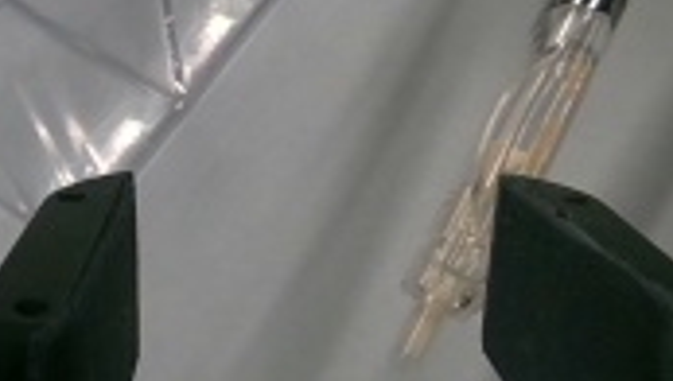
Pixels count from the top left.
The spot at (569, 91) and the pen near (554, 60) are 0.5 cm apart.
Between the spot at (44, 99) and the spot at (235, 130), the one that comes first in depth is the spot at (44, 99).
Checking the pen near (554, 60) against the spot at (235, 114), the farther from the camera turns out to be the spot at (235, 114).
The camera sees the spot at (258, 68) at a depth of 20.4 cm.
